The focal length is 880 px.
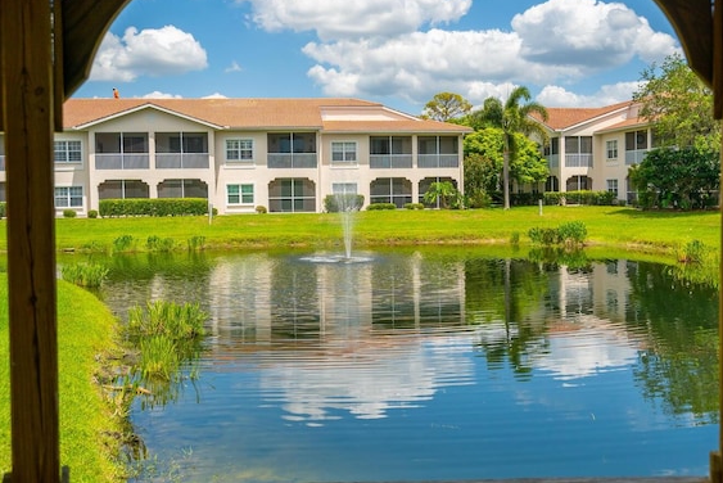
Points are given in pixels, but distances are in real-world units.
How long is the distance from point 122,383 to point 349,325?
15.8 feet

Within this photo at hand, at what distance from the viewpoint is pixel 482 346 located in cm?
1195

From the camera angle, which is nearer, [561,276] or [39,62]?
[39,62]

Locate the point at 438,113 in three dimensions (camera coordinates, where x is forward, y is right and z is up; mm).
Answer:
(68565, 6009, 9959)

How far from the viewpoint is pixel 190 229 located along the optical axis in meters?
34.2

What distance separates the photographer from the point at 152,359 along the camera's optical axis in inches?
404

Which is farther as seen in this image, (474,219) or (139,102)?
(139,102)

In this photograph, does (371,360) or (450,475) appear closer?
(450,475)

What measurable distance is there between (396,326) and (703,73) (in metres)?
11.0

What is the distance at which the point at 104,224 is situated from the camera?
35.5 metres

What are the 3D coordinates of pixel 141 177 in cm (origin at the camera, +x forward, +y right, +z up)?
(4266, -1057, 306)

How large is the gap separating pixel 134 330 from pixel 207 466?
245 inches

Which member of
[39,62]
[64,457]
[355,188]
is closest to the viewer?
[39,62]

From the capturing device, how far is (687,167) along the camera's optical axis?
38.3m

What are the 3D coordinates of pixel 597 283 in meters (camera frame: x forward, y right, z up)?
(18.80, 5.07, -0.90)

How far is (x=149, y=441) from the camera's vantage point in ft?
25.3

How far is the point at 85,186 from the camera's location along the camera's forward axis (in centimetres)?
4262

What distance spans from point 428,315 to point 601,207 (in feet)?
105

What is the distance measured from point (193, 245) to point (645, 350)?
19926 millimetres

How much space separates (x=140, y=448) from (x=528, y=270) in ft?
50.5

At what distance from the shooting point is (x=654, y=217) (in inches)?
1423

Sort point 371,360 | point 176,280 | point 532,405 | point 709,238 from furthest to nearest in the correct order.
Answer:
point 709,238 > point 176,280 > point 371,360 > point 532,405

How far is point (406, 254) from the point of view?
26.4m
